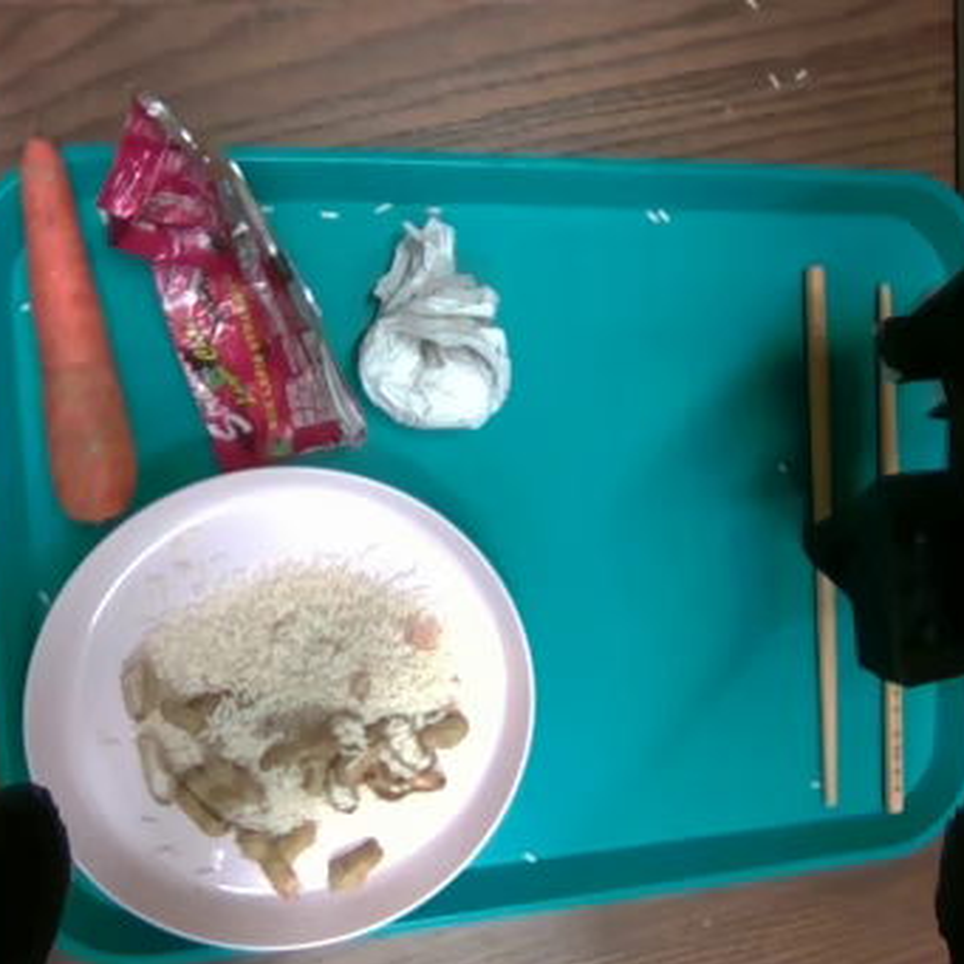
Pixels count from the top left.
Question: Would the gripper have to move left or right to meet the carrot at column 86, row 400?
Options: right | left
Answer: left

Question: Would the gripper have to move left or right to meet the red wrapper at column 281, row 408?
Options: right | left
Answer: left

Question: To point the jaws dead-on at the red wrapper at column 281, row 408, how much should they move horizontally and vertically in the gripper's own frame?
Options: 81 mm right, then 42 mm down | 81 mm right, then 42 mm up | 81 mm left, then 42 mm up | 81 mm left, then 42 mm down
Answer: 81 mm left, then 42 mm down

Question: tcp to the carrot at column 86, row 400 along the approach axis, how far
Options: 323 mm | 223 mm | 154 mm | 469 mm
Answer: 223 mm

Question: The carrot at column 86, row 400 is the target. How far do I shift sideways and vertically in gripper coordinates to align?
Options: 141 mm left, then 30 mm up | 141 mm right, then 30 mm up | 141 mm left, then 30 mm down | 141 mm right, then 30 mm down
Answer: 141 mm left, then 30 mm down

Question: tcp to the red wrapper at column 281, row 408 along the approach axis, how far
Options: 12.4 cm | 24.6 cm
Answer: 24.6 cm

